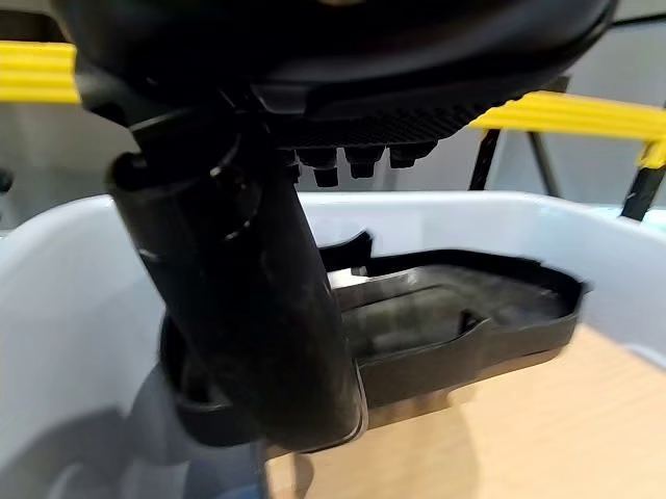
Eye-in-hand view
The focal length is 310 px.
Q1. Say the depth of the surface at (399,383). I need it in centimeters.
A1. 15.7 centimeters

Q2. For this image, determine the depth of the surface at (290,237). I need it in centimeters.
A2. 6.6 centimeters

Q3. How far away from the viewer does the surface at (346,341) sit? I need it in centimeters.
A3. 9.5 centimeters

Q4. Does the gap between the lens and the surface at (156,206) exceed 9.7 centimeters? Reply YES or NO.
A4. NO

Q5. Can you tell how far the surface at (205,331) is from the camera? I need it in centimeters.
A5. 6.9 centimeters

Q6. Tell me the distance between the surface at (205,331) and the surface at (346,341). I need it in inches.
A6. 1.7 inches

